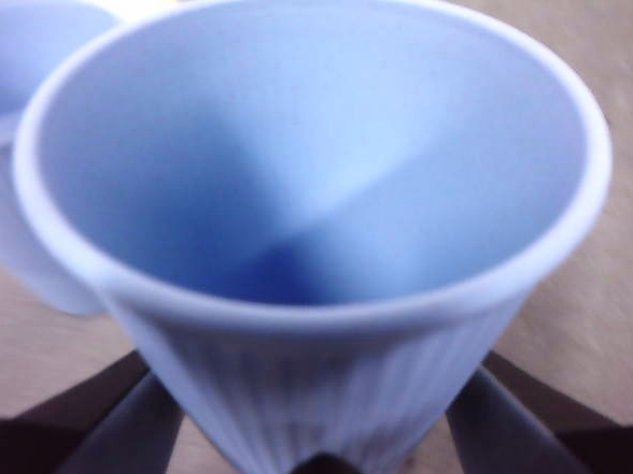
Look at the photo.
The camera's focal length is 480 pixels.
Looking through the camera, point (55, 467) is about 7 centimeters away.
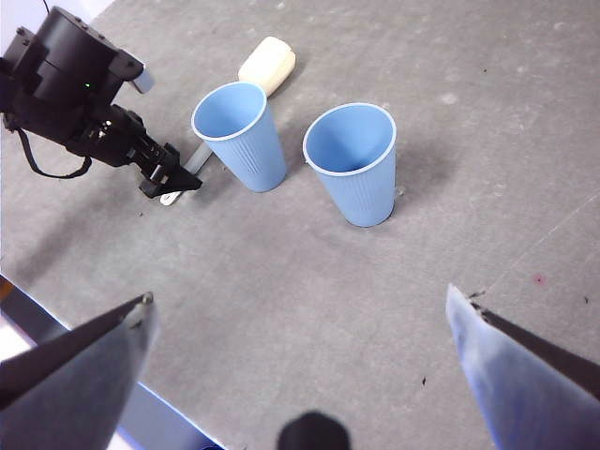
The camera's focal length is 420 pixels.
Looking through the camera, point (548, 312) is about 35 centimeters away.
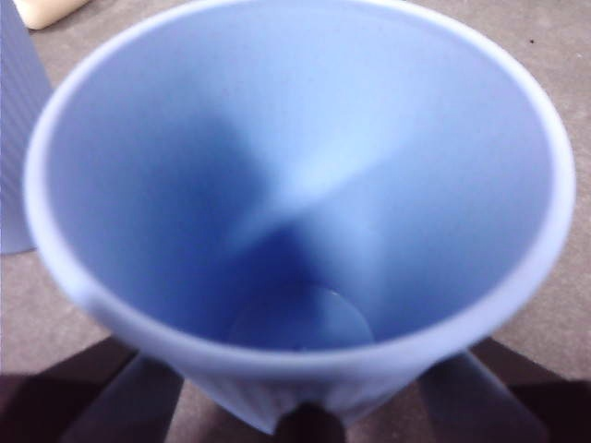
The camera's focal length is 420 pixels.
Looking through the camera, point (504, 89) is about 8 centimeters away.
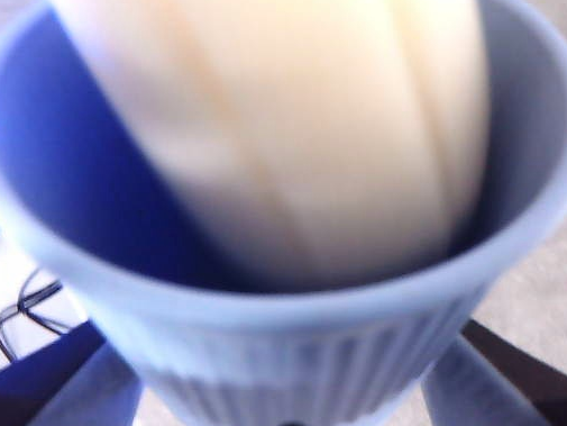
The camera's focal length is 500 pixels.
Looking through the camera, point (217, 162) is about 9 centimeters away.
